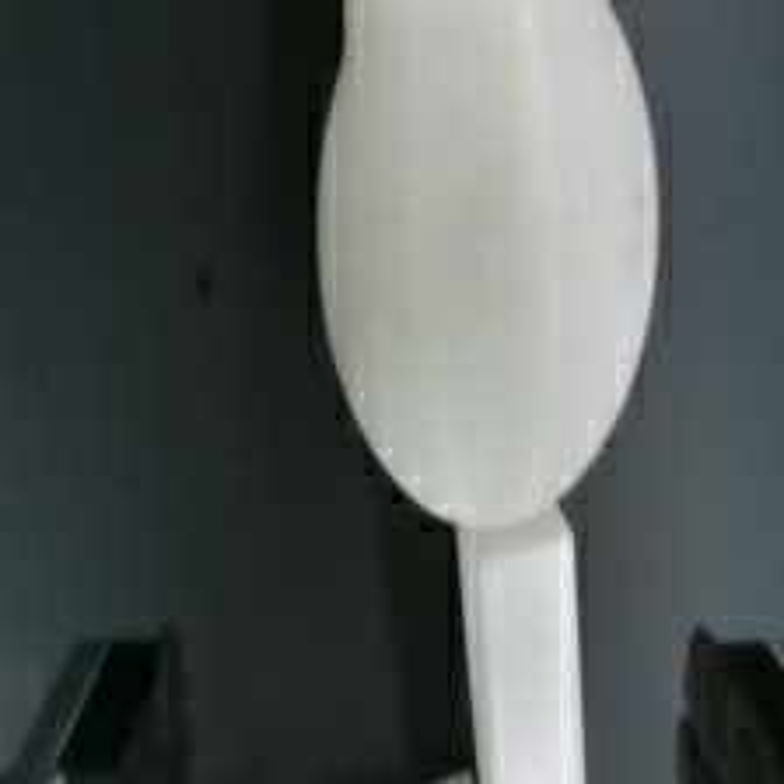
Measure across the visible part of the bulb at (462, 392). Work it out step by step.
Actual size ≈ 4.8 cm
Edge pixels: (348, 392), (628, 392)
Size in pixels = 628 - 348 = 280 px
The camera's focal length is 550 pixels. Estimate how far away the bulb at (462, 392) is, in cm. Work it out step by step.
Depth = focal length × actual size / size in pixels = 550 × 4.8 / 280 = 9.4 cm
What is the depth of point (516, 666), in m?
0.12
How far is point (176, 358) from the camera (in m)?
0.13
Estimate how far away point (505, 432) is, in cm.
9.4
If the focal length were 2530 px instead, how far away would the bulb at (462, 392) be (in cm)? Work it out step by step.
Depth = focal length × actual size / size in pixels = 2530 × 4.8 / 280 = 43.4 cm
